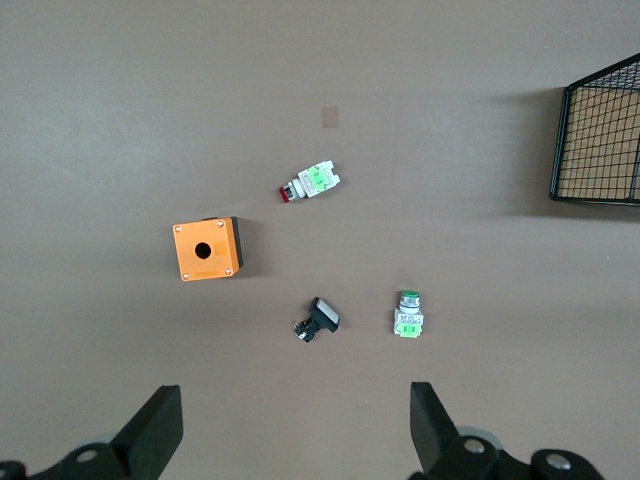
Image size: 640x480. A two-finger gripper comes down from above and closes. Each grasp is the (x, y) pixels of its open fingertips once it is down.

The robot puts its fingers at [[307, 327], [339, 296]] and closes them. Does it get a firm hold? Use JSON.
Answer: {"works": true}

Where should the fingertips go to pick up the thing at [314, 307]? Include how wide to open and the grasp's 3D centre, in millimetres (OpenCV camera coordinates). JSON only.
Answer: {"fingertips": [[309, 295], [339, 330]], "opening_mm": 71, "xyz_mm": [2, 102, 577]}

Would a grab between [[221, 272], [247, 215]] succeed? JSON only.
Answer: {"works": false, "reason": "finger_hits_object"}

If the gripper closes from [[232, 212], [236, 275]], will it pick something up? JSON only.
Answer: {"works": true}

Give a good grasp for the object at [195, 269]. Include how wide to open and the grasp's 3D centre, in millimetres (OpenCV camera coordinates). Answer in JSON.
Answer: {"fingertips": [[179, 221], [241, 240]], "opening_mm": 90, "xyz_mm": [-156, -18, 539]}

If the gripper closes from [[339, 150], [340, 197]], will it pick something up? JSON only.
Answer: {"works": false, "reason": "slips"}

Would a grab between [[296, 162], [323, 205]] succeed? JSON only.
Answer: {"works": true}

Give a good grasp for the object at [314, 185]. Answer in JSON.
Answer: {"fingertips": [[300, 165], [317, 201]]}

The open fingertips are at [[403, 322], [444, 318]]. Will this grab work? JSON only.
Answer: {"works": false, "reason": "finger_hits_object"}

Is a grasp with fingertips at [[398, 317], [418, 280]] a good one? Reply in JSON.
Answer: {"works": false, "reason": "finger_hits_object"}

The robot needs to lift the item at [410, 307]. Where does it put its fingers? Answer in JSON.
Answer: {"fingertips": [[387, 311], [426, 312]]}

